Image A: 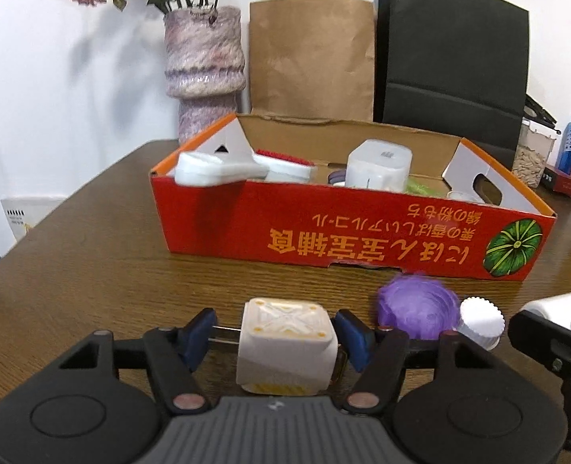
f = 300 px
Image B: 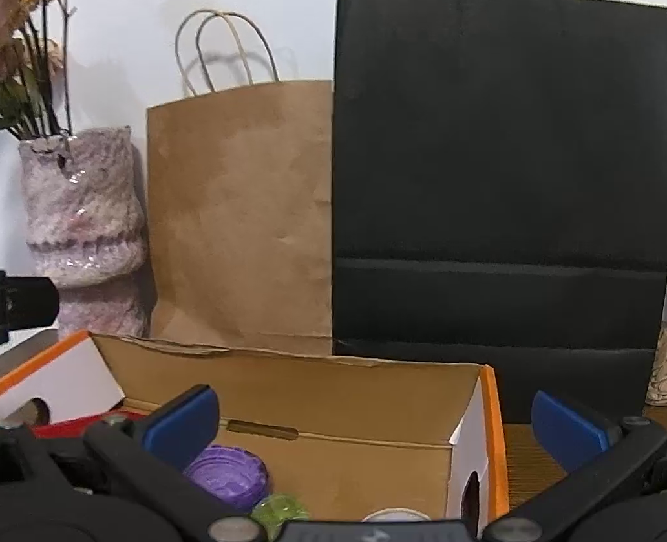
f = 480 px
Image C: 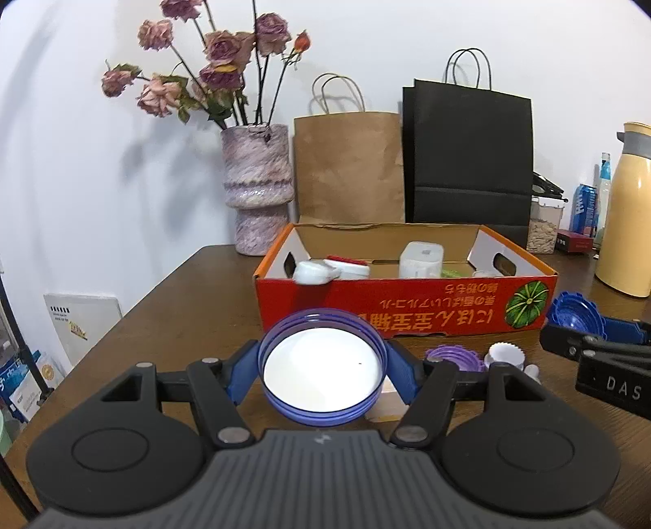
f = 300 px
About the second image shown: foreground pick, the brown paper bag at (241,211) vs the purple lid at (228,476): the purple lid
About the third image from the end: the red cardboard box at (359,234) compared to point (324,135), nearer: the red cardboard box at (359,234)
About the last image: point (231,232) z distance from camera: 26.1 in
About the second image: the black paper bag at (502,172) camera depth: 12.2 in
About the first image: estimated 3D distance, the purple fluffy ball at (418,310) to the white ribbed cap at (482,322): 2.2 in
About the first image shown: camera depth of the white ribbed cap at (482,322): 6.1 in
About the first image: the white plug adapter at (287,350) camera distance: 4.6 in
